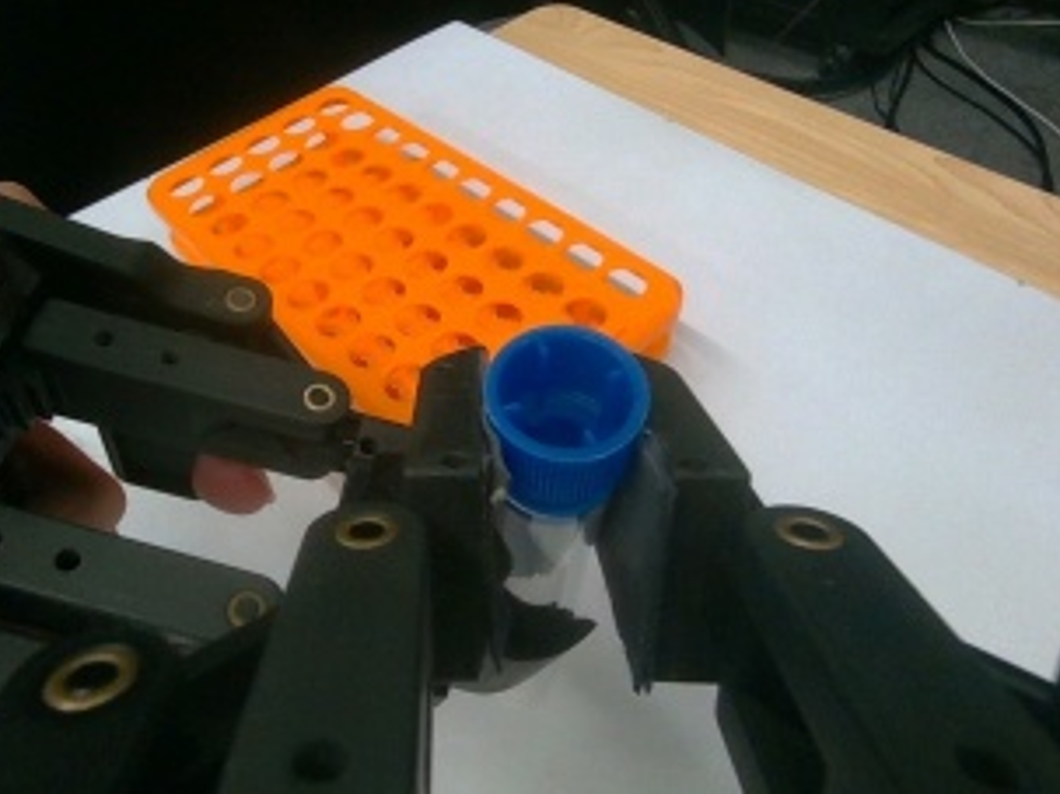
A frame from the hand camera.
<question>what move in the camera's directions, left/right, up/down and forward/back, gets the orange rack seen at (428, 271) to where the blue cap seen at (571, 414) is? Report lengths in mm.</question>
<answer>28 millimeters right, 48 millimeters down, 230 millimeters back.</answer>
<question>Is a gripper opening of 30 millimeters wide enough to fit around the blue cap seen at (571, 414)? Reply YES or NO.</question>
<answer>YES.</answer>
